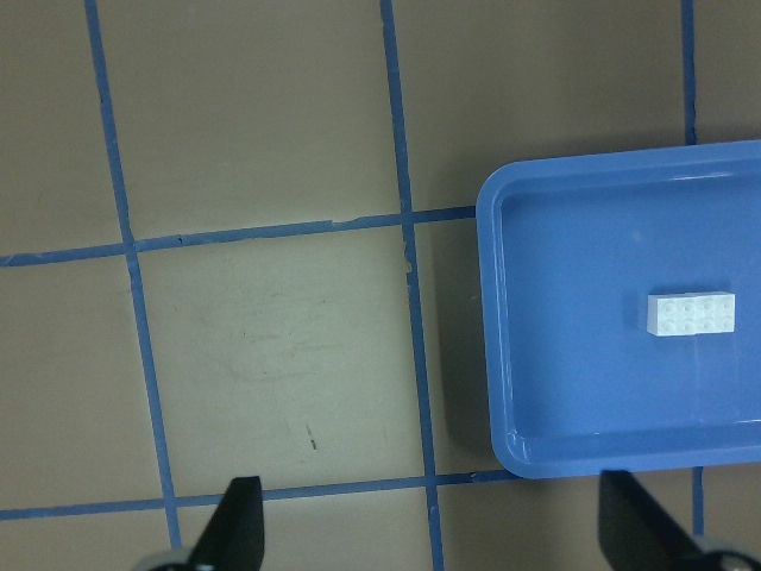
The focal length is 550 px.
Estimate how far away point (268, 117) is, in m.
0.462
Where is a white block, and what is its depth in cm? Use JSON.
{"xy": [678, 314], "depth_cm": 45.8}
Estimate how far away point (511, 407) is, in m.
0.488
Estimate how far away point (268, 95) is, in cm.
46.0
